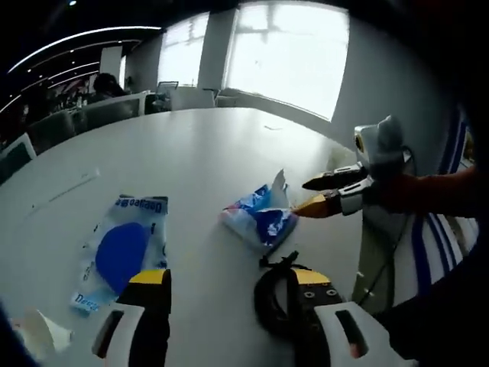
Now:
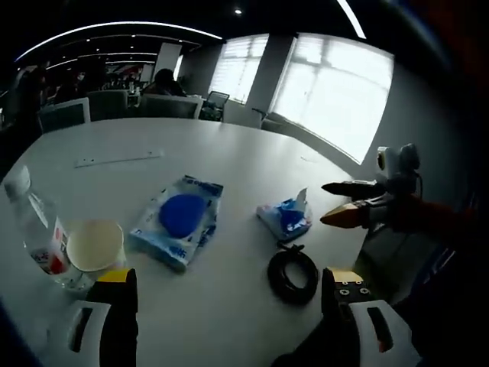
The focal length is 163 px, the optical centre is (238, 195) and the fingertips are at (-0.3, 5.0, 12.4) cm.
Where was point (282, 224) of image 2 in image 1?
[258, 233]
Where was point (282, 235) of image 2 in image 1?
[262, 246]
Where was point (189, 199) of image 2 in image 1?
[127, 231]
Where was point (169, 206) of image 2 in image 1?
[104, 248]
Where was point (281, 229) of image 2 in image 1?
[259, 240]
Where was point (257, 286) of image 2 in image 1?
[241, 325]
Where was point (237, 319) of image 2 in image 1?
out of view
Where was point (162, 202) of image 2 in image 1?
[96, 245]
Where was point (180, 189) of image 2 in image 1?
[115, 219]
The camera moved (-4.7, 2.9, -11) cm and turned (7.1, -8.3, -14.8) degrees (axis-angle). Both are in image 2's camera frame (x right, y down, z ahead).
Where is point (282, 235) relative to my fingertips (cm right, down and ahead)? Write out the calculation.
In image 1: (262, 246)
Lens distortion: small
Corrected for the turn = (262, 246) rotated by (-7.1, 8.3, 14.8) degrees = (271, 279)
Shift in y = 279 − 235 = 44 px
Pixels from centre = 279 − 195 = 84 px
Depth = (focal length × move down − pixels from centre × move ahead) / shift = (163 × 2.9 − 84 × (-11)) / 44 = (472.7 − (-924)) / 44 = 1396.7 / 44 = 31.7 cm
Right of the camera ≈ 9.1 cm
Down from the camera ≈ 8.2 cm
From the fingertips = (right, down, depth) − fingertips = (9.1, 8.2, 31.7) − (-0.3, 5.0, 12.4) = (9.4, 3.2, 19.3) cm
Between the fingers? no
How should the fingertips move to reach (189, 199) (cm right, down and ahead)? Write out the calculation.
In image 1: (127, 231)
Lens distortion: too large to triangulate
Depth ≈ 31.9 cm
Right of the camera ≈ -9.9 cm
Down from the camera ≈ 1.0 cm
From the fingertips = (right, down, depth) − fingertips = (-9.9, 1.0, 31.9) − (-0.3, 5.0, 12.4) = (-9.6, -4.0, 19.5) cm
Between the fingers? no
